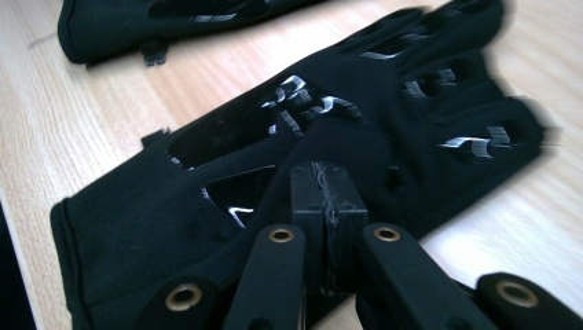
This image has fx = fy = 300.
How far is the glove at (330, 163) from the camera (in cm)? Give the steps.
Physical size: about 16.8 cm
Edges: (68, 299), (493, 80)
Size in the image = sqrt((493 - 68)^2 + (299 - 80)^2) = 478 px
Depth = focal length * physical size / size in the image = 300 * 16.8 / 478 = 10.5 cm
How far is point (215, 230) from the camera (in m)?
0.09
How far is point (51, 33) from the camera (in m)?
0.18
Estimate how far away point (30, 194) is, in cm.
13.1
